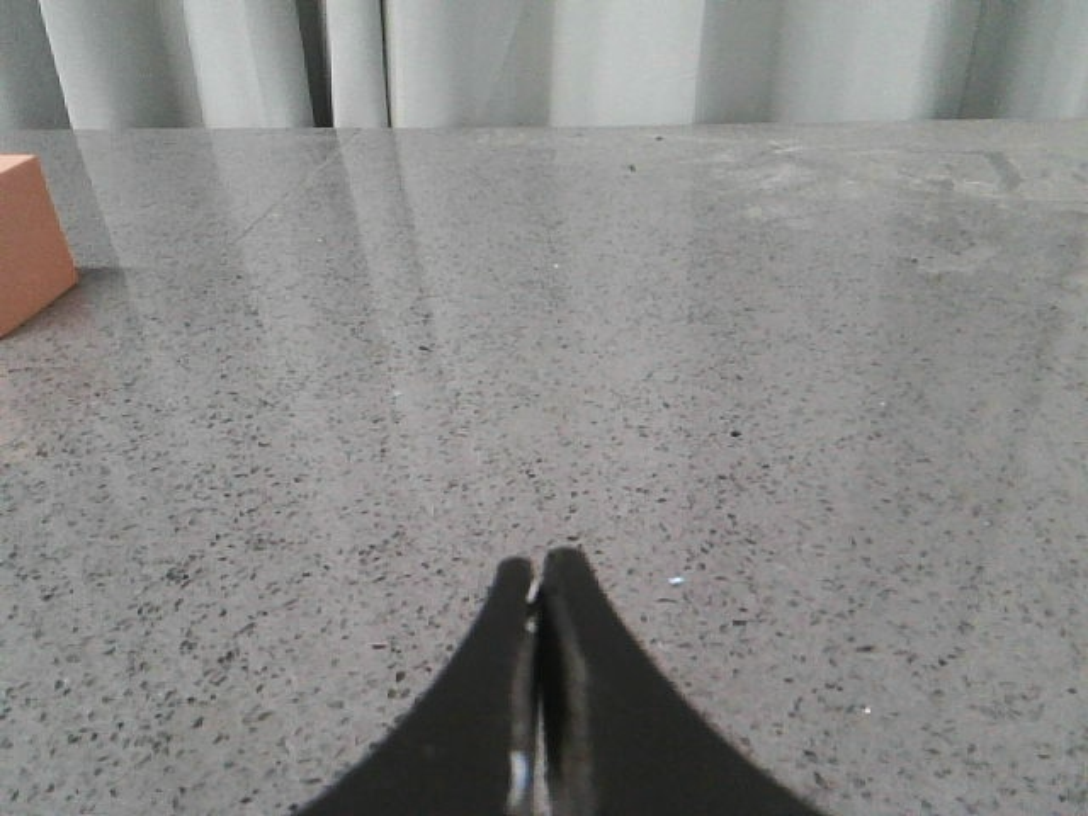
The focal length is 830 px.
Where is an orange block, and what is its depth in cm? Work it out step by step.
Position in the image: (36, 259)
Endpoints: (38, 160), (38, 310)
Size in the image = 310 - 160 = 150 px
Physical size ≈ 6.4 cm
Depth = focal length * physical size / size in the image = 830 * 6.4 / 150 = 35.4 cm
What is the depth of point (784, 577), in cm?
21.6
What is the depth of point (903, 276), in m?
0.378
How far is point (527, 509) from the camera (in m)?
0.242
